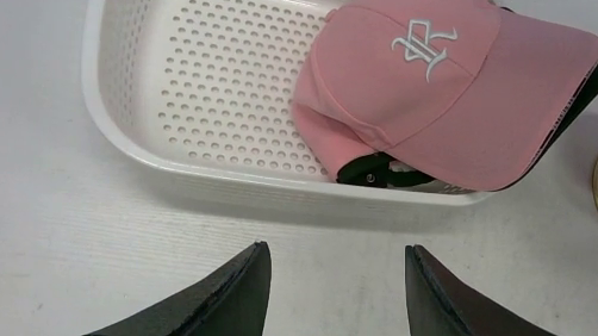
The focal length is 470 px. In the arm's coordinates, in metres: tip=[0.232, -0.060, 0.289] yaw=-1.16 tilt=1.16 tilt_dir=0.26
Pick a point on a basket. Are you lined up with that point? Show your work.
Basket: at (130, 109)
Where the gripper would land, going straight down: (251, 294)
Offset right in the image ≈ -0.111 m
Offset up in the image ≈ 0.145 m
Image right, in the arm's axes = (cos(yaw), sin(yaw)) = (cos(-1.16), sin(-1.16)) = (0.399, -0.917)
Image up, in the arm's axes = (-sin(yaw), cos(yaw)) = (0.917, 0.399)
Move = offset right · image right + offset up · image up = -0.111 · (0.399, -0.917) + 0.145 · (0.917, 0.399) = (0.089, 0.160) m
Goal = tip + move = (0.232, -0.060) + (0.089, 0.160) = (0.321, 0.100) m
Length of the move = √(0.089² + 0.160²) = 0.183 m
Lined up (within 0.02 m)? 0.183 ≥ 0.02, so no
